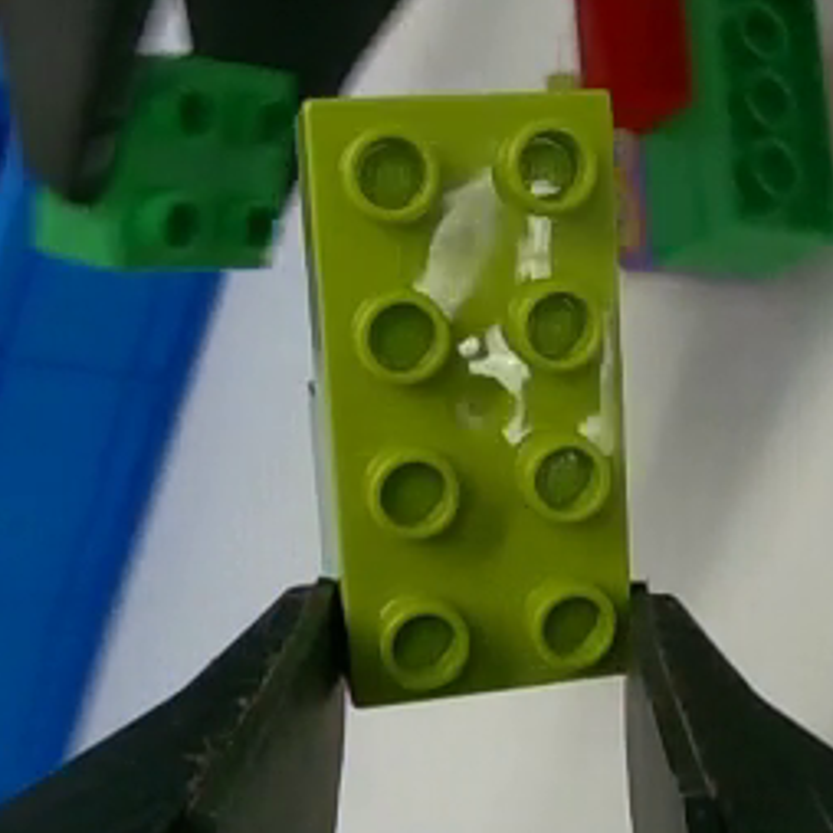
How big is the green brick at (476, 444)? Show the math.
Actual size: about 6.1 cm
Edges: (453, 98), (493, 687)
Size in the image = sqrt((493 - 453)^2 + (687 - 98)^2) = 590 px
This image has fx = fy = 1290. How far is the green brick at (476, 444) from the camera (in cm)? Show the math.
Depth = focal length * actual size / size in the image = 1290 * 6.1 / 590 = 13.3 cm
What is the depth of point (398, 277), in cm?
13.0
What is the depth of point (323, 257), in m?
0.13
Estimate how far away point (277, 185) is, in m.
0.20
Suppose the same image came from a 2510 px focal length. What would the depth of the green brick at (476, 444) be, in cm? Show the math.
Depth = focal length * actual size / size in the image = 2510 * 6.1 / 590 = 26.0 cm
